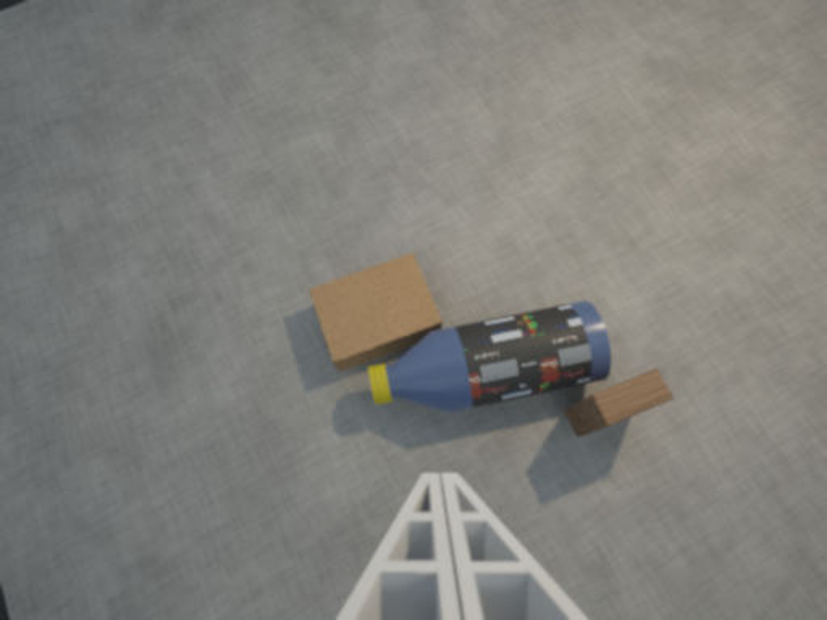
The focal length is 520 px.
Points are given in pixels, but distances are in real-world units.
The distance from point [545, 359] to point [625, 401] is 60 millimeters.
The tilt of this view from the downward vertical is 19 degrees.
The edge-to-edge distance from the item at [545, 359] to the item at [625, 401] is 8 millimeters.
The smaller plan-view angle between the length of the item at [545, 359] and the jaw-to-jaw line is 12 degrees.
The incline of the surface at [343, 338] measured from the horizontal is 0 degrees.
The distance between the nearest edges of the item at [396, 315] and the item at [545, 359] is 4 millimeters.
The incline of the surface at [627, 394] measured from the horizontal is 0 degrees.
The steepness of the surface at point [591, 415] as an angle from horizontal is 90 degrees.
